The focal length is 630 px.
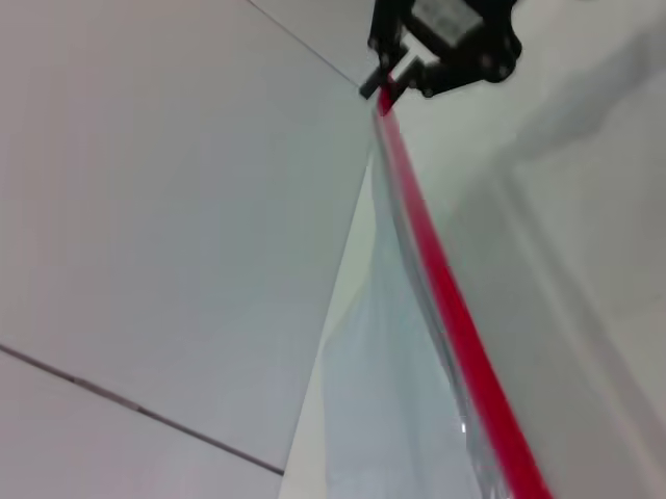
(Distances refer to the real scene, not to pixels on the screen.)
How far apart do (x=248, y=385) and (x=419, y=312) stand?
0.146 m

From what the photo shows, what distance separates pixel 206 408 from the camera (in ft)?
1.477

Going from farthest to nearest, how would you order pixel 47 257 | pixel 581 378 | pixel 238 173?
pixel 238 173 → pixel 47 257 → pixel 581 378

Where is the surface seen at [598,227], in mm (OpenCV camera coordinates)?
(137, -13, 320)

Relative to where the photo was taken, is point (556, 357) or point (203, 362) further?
point (203, 362)

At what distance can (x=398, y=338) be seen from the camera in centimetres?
42.4

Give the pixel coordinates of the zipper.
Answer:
[459, 307]

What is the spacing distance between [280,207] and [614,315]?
0.322 meters

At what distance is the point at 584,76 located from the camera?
0.401 meters

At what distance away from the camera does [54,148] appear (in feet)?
1.460

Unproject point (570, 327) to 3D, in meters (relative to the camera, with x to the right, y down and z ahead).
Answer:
(0.115, 0.036, 0.301)

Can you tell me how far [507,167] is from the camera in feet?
1.383

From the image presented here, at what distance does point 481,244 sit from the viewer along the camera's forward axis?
1.311 feet

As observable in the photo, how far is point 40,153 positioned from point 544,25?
376 millimetres

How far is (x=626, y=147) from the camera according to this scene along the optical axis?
334 mm

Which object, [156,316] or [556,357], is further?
[156,316]

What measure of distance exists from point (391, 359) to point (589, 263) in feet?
0.493

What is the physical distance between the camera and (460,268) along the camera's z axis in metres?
0.407
